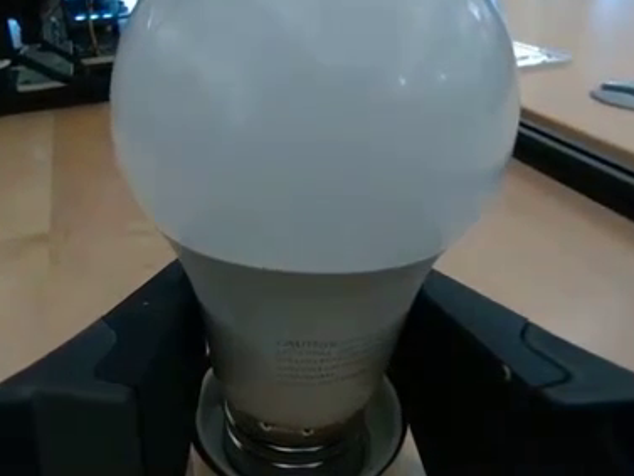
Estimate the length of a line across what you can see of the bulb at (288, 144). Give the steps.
Physical size ≈ 4.7 cm
Opposite edges: (119, 43), (451, 241)
Size in pixels = √((451 - 119)² + (241 - 43)²) = 387 px
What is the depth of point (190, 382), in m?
0.087
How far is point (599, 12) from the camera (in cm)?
77.8
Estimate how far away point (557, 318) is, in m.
0.227
